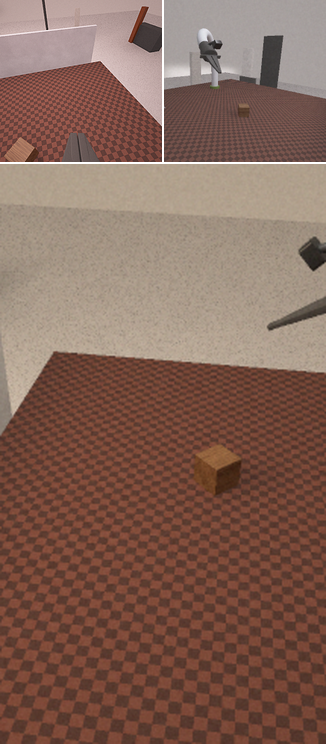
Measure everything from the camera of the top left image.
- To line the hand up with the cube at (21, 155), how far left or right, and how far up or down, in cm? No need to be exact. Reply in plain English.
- Shift it 12 cm left and 14 cm down.
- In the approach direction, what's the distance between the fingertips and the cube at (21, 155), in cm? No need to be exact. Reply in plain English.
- It's 11 cm.
